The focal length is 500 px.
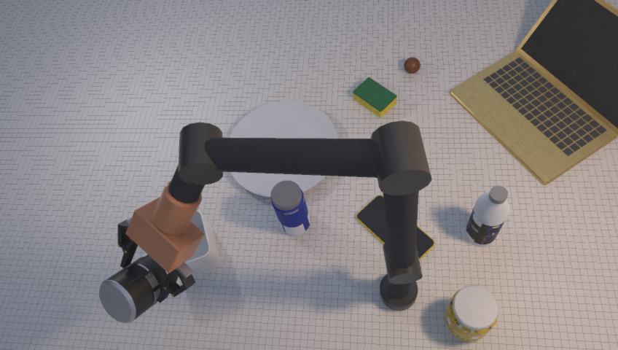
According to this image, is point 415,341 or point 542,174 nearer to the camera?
point 415,341

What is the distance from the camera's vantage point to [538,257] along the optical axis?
0.980m

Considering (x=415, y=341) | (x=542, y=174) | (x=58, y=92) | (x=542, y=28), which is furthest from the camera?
(x=58, y=92)

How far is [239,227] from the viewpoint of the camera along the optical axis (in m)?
1.090

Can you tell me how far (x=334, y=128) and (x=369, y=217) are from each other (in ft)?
0.763

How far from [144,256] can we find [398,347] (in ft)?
1.601

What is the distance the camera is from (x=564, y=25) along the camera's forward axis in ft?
3.684

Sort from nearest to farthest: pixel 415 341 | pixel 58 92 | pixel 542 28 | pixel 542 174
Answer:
1. pixel 415 341
2. pixel 542 174
3. pixel 542 28
4. pixel 58 92

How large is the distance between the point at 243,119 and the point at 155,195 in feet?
0.887

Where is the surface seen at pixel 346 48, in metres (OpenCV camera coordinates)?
(0.098, -0.330, 1.301)

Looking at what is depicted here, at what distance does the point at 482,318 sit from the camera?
0.842 m

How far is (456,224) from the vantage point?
103.2cm

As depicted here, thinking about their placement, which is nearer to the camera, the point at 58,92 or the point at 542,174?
the point at 542,174

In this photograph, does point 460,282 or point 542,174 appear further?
point 542,174

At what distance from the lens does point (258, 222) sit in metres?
1.089

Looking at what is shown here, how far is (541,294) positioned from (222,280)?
0.625m

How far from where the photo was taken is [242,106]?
4.100ft

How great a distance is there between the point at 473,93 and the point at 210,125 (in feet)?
2.478

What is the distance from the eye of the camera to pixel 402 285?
86.4cm

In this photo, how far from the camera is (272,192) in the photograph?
962 millimetres

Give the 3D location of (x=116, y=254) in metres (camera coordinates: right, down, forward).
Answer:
(-0.422, 0.175, 1.093)

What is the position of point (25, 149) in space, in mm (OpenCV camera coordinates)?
(-721, -66, 1268)

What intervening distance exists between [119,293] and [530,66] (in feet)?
3.352
